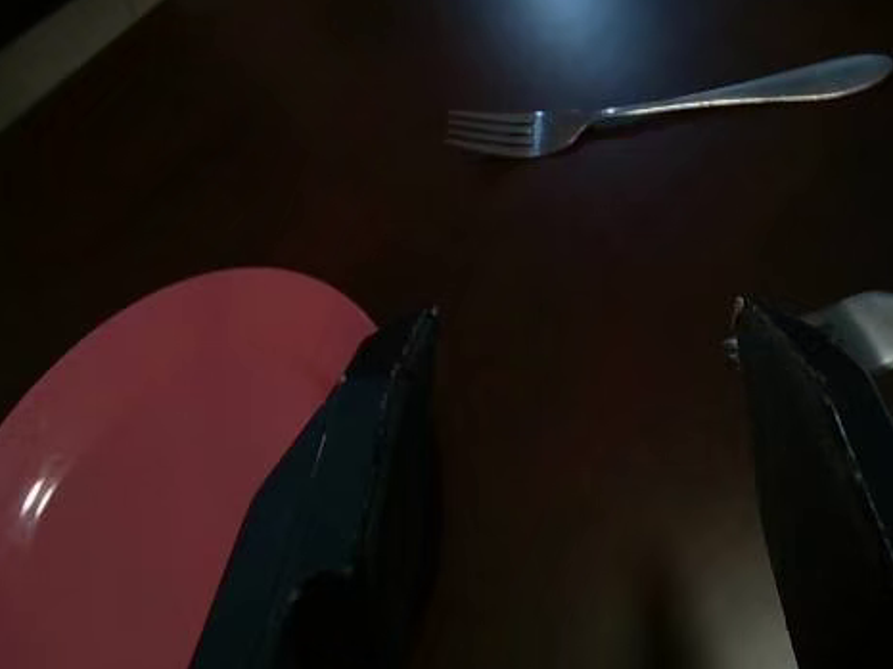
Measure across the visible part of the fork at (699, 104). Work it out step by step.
Real span ≈ 17.2 cm
Endpoints: (445, 140), (880, 80)
Span in the image = √((880 − 445)² + (140 − 80)²) = 439 px
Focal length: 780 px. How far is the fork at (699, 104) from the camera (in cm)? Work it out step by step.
Distance from the camera = focal length × real span / span in the image = 780 × 17.2 / 439 = 30.6 cm
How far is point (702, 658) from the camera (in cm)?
19.3
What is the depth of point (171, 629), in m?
0.260
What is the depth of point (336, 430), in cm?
7.9
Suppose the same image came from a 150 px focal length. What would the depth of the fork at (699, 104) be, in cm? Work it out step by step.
Distance from the camera = focal length × real span / span in the image = 150 × 17.2 / 439 = 5.9 cm
